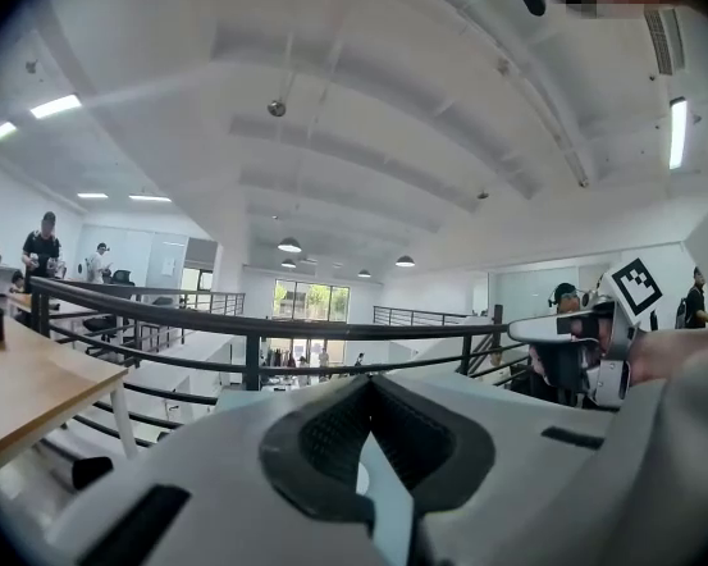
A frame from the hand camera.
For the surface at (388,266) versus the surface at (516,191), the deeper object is the surface at (388,266).
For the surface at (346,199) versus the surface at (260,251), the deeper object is the surface at (260,251).
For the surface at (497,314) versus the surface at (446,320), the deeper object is the surface at (446,320).
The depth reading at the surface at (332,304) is 712 centimetres.
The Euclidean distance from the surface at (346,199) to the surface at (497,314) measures 437 centimetres.
